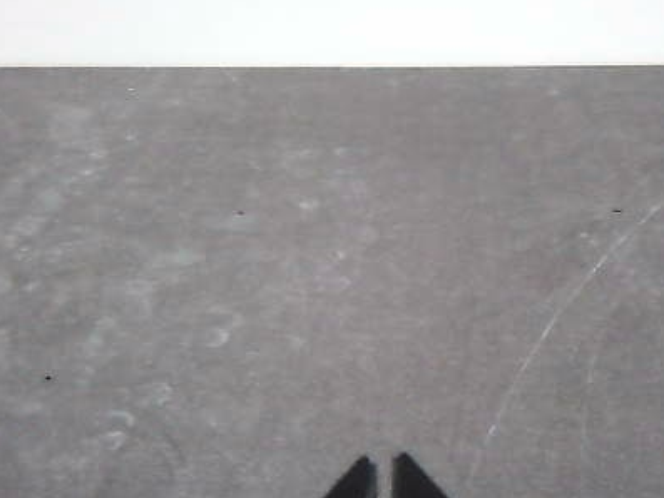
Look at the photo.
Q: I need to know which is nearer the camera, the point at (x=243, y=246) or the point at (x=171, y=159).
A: The point at (x=243, y=246)
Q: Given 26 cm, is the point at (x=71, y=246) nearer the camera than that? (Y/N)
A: N
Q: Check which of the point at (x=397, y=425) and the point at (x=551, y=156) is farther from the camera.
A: The point at (x=551, y=156)
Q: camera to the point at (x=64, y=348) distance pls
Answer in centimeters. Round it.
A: 35 cm
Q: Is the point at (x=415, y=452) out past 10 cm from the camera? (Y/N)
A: Y
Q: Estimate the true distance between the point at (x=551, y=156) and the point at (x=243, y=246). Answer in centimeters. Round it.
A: 23 cm
